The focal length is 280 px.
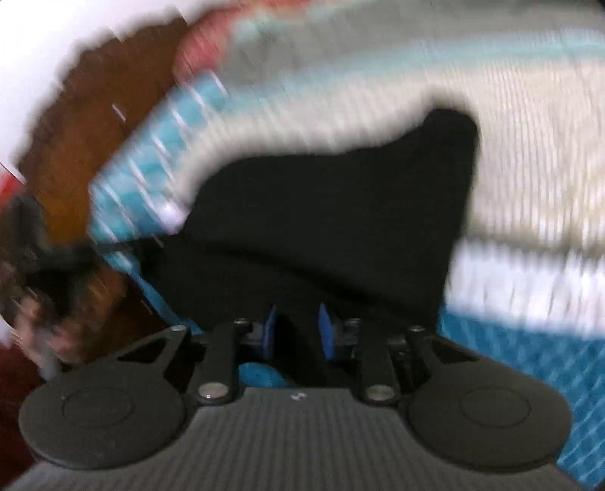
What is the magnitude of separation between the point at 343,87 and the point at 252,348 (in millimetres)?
522

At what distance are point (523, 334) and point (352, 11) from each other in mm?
744

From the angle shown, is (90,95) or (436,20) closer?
(436,20)

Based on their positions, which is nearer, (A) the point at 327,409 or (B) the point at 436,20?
(A) the point at 327,409

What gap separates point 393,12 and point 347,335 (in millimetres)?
667

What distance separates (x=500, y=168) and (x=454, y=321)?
15.6cm

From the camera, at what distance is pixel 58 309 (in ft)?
0.614

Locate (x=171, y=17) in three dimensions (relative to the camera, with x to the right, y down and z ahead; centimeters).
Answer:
(-54.6, -97.8, 84.5)

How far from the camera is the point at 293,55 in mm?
638

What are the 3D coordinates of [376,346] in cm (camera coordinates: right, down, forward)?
(2.3, 3.1, 7.8)

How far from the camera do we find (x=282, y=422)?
48mm

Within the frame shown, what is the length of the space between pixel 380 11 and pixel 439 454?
0.727 m

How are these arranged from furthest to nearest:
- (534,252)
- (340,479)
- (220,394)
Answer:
(534,252) > (220,394) > (340,479)

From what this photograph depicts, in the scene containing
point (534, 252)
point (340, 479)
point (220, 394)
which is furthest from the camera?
point (534, 252)

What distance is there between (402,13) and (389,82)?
0.768 feet

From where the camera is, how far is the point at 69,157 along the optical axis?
749mm

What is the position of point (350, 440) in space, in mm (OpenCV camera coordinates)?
(10, 36, 42)

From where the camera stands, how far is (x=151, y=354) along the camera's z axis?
75mm

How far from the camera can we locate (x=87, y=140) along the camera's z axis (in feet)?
2.578

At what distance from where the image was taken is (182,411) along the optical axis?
47 mm

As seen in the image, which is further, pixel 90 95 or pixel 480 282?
pixel 90 95

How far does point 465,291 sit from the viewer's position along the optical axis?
172mm

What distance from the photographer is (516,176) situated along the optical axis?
0.192m
